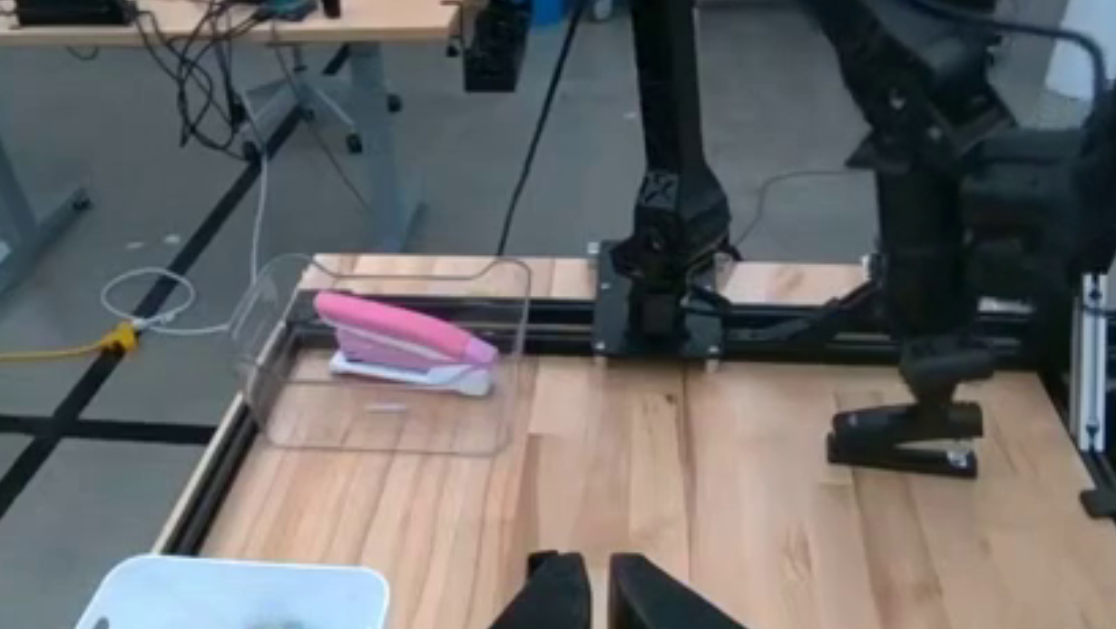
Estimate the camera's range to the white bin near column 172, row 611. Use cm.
61.9

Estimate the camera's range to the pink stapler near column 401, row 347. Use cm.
81.9

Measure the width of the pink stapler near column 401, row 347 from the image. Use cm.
6.9

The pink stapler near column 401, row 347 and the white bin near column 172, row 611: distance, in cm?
31.8

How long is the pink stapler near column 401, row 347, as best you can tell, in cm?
15.3

